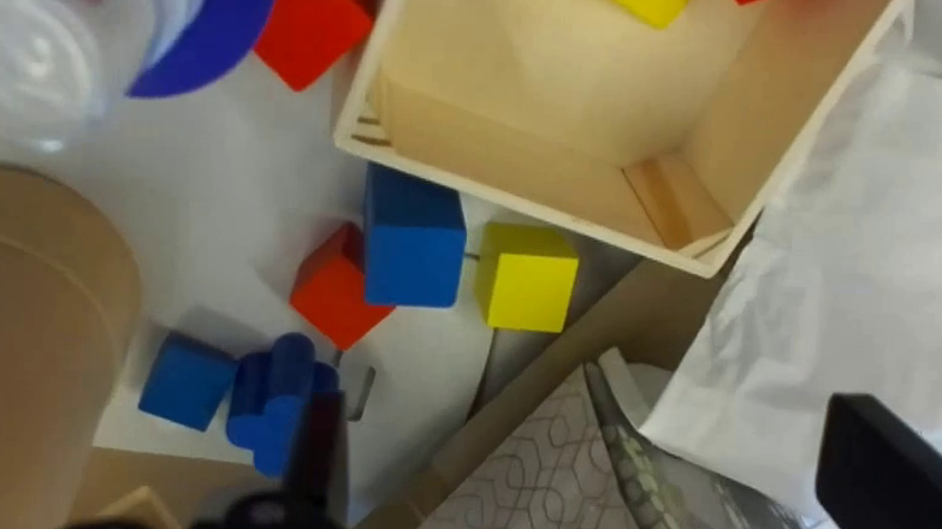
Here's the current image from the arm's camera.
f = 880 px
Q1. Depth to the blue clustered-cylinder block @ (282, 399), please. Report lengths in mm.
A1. About 333 mm

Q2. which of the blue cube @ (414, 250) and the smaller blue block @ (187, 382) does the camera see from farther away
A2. The smaller blue block

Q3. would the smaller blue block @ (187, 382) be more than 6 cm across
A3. Nope

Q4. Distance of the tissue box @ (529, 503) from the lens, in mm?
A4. About 304 mm

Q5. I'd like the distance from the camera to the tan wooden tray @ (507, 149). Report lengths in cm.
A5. About 29.2 cm

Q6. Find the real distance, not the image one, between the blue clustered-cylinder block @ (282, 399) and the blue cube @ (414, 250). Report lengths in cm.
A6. About 9.8 cm

